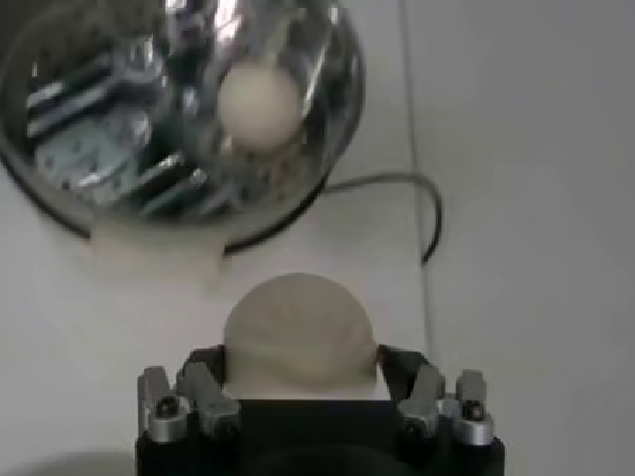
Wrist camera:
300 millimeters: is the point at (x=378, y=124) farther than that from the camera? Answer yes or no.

Yes

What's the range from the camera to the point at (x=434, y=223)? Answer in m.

Approx. 0.609 meters

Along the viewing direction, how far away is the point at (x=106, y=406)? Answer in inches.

Approx. 17.0 inches

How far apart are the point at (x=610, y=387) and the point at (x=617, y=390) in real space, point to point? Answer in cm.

Approx. 0.8 centimeters

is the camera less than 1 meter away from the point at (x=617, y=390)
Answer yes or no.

Yes

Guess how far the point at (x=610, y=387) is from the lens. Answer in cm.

Approx. 57.8 centimeters

